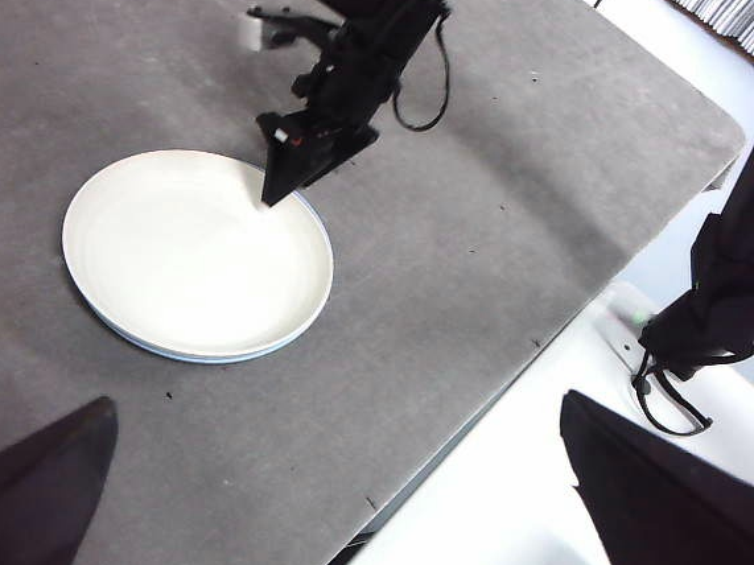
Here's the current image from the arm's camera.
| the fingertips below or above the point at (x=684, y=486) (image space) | above |
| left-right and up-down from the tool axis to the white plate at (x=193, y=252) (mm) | 121 to the left; 89 down |
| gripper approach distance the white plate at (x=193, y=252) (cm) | 35.5 |
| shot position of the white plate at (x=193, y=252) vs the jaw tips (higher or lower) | higher |
